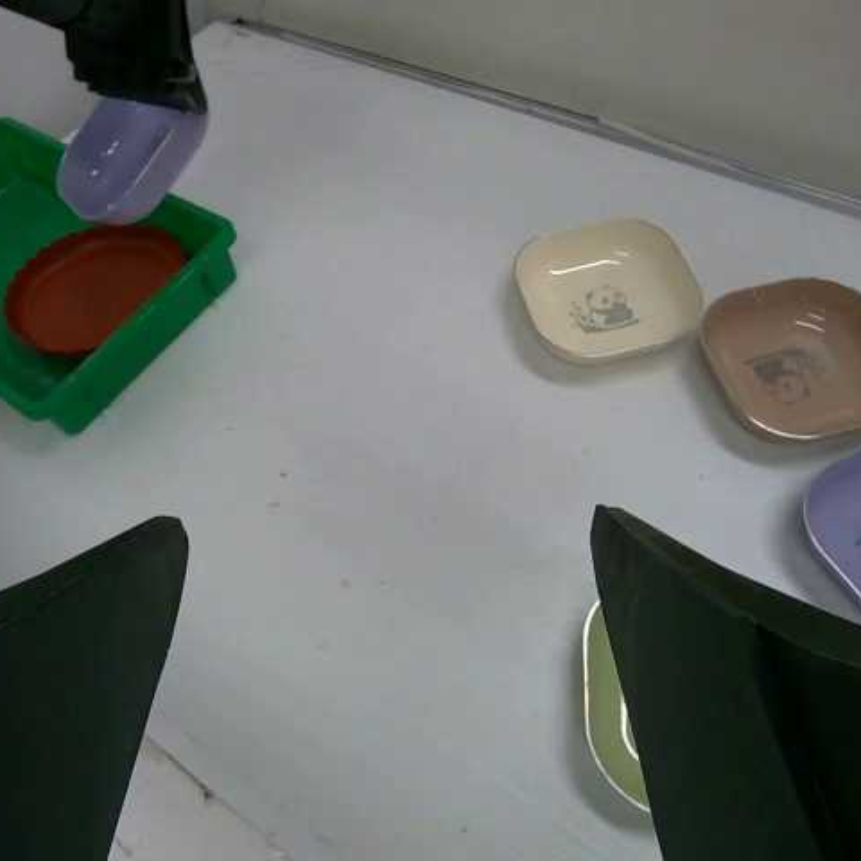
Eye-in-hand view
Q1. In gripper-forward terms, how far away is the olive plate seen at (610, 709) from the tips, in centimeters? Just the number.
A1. 7.4

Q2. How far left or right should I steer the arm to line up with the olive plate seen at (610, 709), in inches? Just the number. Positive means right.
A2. 5.2

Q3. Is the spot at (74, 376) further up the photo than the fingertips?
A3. yes

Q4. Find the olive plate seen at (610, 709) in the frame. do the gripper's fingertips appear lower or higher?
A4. higher

